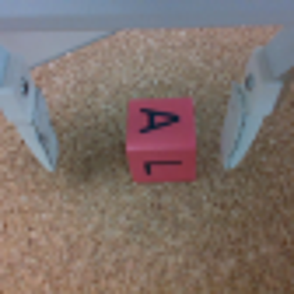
(1) Does the width of the pink block exceed 50mm?
Solution: no
